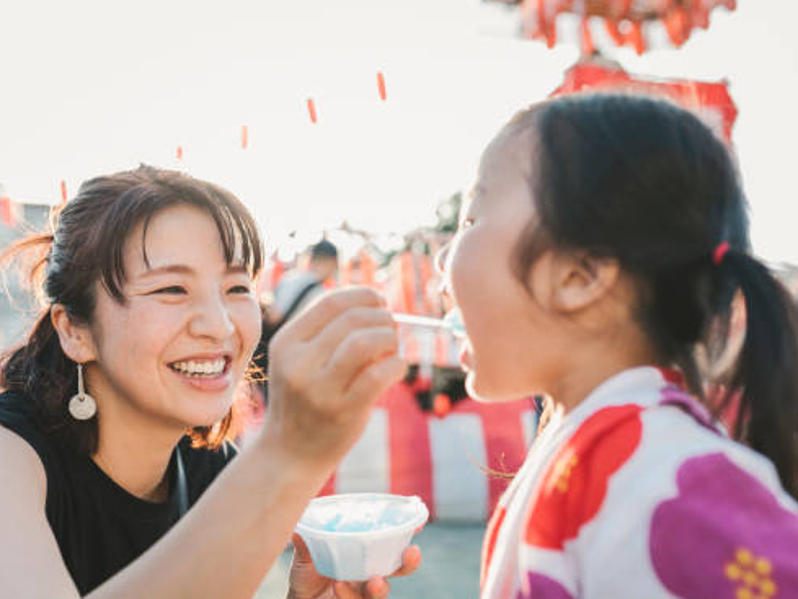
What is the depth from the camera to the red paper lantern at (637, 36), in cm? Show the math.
Edge pixels: (631, 20), (641, 55)
Actual size parallel to the image plane ≈ 38.5 cm
Apparent size = √((641 - 631)² + (55 - 20)²) = 36 px
Focal length ≈ 710 px
Distance from the camera = focal length × actual size / apparent size = 710 × 38.5 / 36 = 759.3 cm
